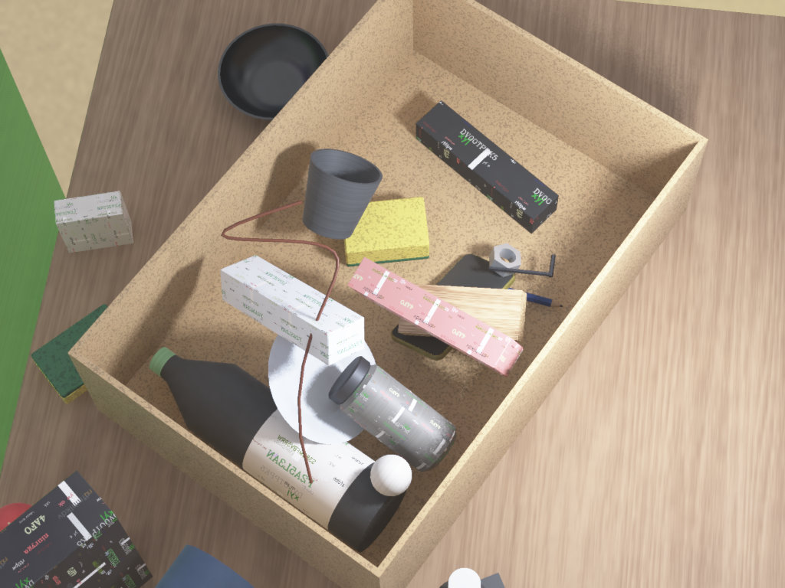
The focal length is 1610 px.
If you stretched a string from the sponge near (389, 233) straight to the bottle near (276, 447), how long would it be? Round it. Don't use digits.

thirty centimetres

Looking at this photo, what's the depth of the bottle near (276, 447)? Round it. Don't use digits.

one hundred seventy centimetres

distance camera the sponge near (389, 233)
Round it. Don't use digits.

one hundred eighty-five centimetres

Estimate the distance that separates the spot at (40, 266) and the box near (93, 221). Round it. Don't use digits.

eighty-seven centimetres

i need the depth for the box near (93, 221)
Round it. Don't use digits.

one hundred eighty-three centimetres

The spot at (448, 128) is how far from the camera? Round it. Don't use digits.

one hundred ninety-one centimetres

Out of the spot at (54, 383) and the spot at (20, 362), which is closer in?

the spot at (54, 383)

